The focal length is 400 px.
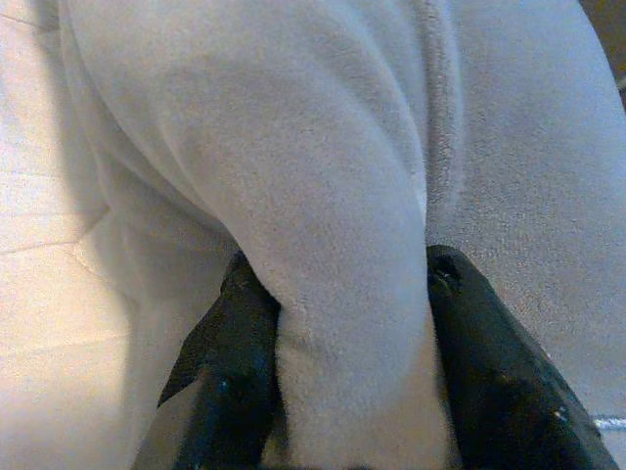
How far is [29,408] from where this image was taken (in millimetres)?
117

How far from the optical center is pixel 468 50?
9.1 centimetres

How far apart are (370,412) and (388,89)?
55mm

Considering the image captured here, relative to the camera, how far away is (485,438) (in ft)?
0.20

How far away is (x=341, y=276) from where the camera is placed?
61 millimetres

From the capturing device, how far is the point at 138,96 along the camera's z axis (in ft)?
0.24

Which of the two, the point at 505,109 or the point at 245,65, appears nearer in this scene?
the point at 245,65

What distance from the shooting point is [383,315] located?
6.2 centimetres

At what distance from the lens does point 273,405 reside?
0.06 metres

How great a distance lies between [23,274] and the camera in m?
0.13

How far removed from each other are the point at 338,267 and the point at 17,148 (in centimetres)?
15.5

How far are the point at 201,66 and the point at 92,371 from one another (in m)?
0.11

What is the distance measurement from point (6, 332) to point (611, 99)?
0.18 meters

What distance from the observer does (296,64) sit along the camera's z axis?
6.4 centimetres

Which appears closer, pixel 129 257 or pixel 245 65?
pixel 245 65

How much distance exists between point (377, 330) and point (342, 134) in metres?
0.03

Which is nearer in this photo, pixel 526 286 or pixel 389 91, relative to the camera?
pixel 389 91

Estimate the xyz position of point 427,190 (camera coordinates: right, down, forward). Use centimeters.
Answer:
(2.5, -1.0, 9.0)

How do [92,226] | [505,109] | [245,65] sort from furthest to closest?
[92,226], [505,109], [245,65]

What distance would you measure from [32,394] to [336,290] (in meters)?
0.11

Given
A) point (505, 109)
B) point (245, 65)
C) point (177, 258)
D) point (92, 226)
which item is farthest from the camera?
point (92, 226)

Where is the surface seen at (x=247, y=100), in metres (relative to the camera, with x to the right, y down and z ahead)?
(-0.011, -0.021, 0.063)

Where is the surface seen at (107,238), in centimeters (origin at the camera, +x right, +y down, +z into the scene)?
(-7.5, 0.1, 14.2)
